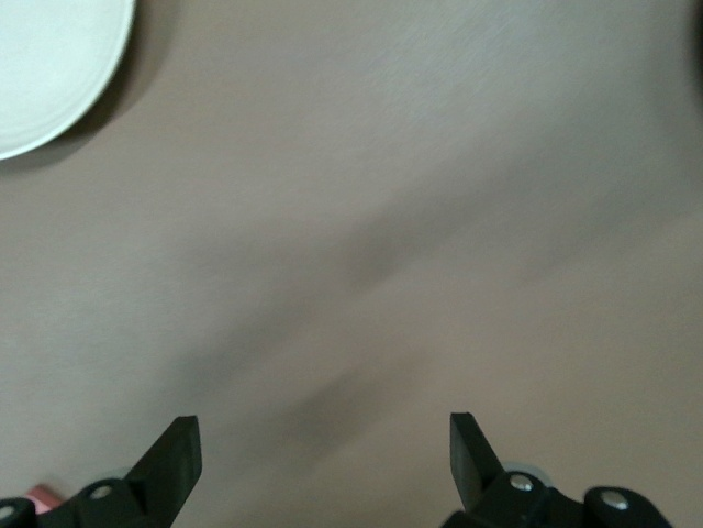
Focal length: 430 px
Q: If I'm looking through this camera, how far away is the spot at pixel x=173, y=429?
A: 13.5 centimeters.
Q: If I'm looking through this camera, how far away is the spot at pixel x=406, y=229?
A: 25.4 centimeters.
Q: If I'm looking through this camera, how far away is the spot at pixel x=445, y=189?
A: 24.9 centimeters.
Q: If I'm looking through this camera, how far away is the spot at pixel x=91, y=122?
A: 23.8 centimeters.
